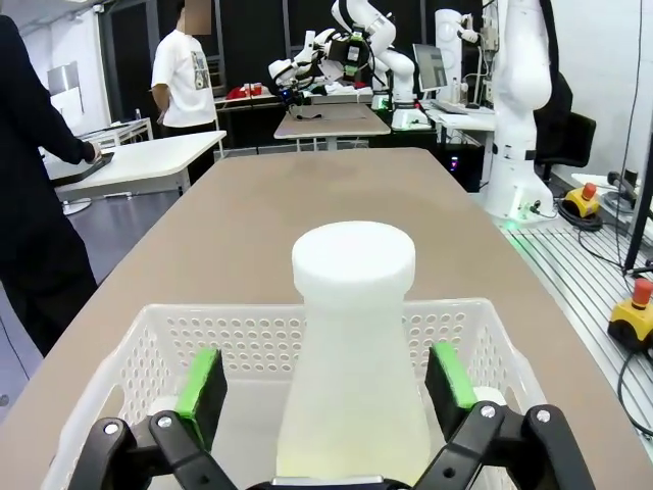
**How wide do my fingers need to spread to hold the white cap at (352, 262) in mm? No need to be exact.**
49 millimeters

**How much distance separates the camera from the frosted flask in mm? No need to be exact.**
154 millimeters

